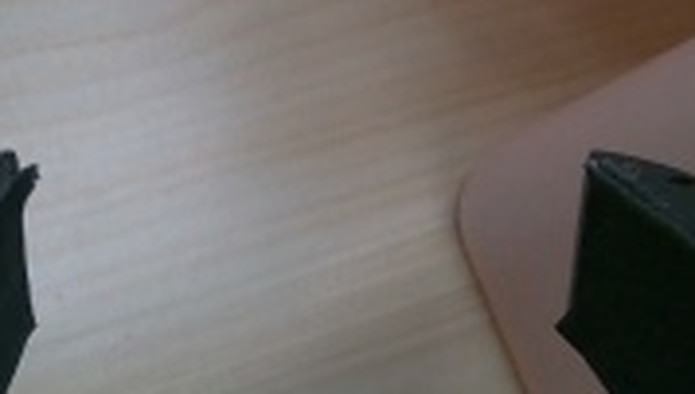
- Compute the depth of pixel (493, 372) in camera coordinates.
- 22.0 centimeters.
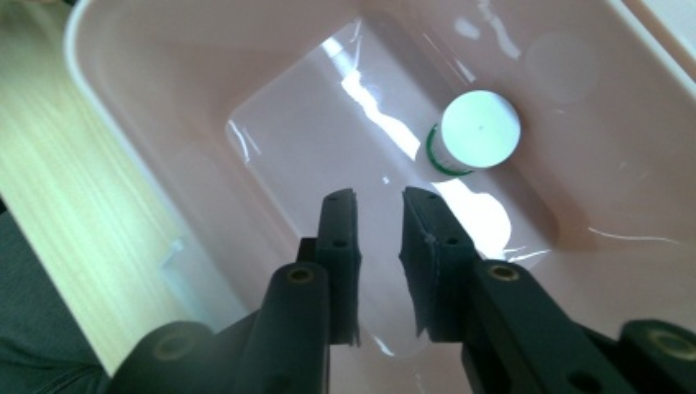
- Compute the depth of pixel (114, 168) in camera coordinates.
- 25.2 centimeters.
